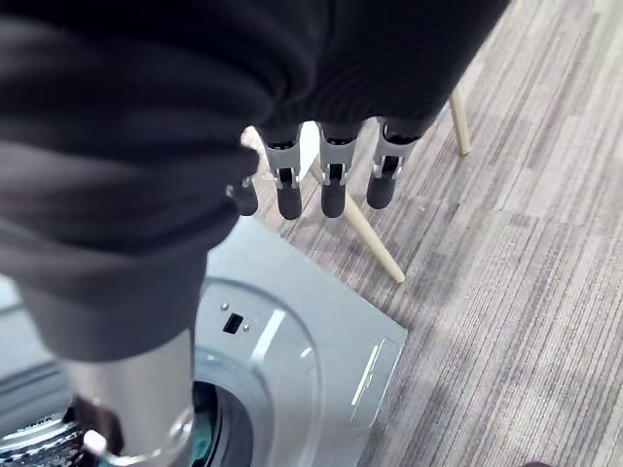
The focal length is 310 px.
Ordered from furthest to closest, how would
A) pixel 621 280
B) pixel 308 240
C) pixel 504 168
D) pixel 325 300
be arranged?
pixel 308 240, pixel 504 168, pixel 621 280, pixel 325 300

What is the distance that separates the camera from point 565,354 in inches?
16.80

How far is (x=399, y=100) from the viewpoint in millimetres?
81

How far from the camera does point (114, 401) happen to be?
6.6 cm

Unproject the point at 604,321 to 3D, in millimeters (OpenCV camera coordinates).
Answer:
(422, 101, 418)

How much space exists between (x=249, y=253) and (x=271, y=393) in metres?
0.157

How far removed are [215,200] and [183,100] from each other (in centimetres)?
1.9

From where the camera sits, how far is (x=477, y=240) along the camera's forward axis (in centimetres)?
54.6

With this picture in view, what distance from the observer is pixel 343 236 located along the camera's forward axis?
0.703m

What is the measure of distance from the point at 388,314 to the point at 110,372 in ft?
1.829

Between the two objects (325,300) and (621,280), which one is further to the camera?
(621,280)

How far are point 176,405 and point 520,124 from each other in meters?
0.754

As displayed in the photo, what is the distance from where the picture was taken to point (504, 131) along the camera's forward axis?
1.993 ft

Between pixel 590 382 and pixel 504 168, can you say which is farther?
pixel 504 168

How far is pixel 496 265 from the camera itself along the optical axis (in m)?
0.513

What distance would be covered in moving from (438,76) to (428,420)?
53.2 centimetres

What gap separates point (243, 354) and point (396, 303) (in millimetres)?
379

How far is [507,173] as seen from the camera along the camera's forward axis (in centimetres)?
57.0

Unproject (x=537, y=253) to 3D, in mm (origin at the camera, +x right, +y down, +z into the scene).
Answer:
(384, 9, 491)

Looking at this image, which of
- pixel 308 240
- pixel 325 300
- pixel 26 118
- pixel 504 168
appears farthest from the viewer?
pixel 308 240

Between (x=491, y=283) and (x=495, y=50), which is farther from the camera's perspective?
(x=495, y=50)

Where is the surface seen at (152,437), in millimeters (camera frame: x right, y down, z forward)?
(-35, 46, 75)

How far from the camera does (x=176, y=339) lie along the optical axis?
6.9 cm
